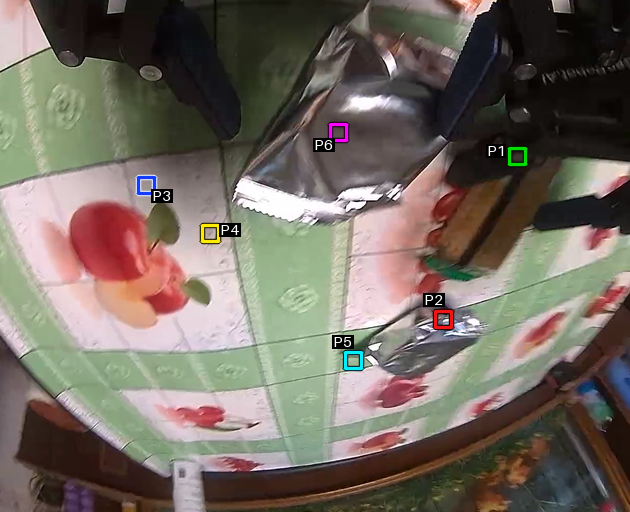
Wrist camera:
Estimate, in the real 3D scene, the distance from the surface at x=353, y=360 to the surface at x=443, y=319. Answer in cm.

about 8.3 cm

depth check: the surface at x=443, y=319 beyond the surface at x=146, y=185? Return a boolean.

true

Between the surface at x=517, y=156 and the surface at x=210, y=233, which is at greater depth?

the surface at x=210, y=233

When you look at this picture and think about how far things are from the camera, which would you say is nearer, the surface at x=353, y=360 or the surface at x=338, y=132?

the surface at x=338, y=132

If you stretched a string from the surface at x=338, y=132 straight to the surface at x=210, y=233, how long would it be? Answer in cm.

about 8.2 cm

